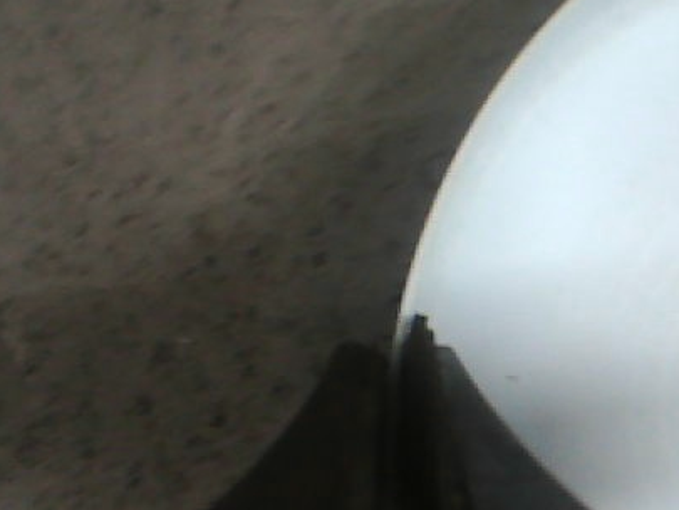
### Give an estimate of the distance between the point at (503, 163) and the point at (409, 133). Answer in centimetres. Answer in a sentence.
The segment joining the point at (503, 163) and the point at (409, 133) has a length of 3.8 cm.

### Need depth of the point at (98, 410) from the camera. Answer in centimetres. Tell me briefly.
The scene depth at the point at (98, 410) is 17.4 cm.

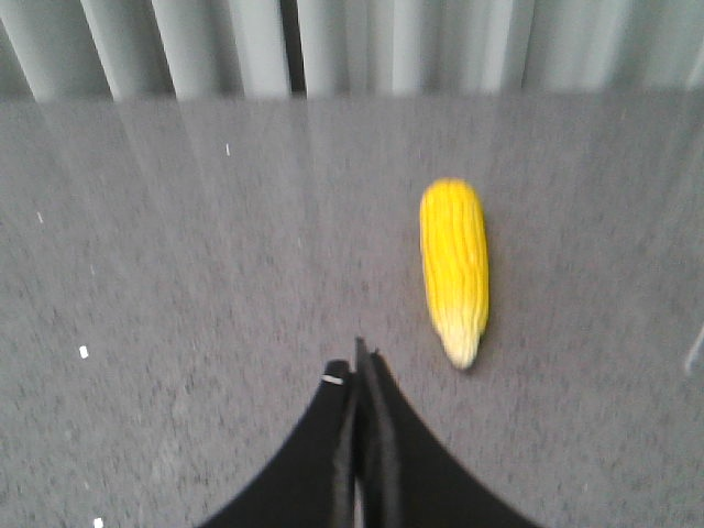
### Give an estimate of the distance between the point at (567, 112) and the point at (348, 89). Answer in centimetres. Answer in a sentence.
The segment joining the point at (567, 112) and the point at (348, 89) has a length of 27.6 cm.

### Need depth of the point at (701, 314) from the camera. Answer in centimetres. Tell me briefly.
The scene depth at the point at (701, 314) is 40.4 cm.

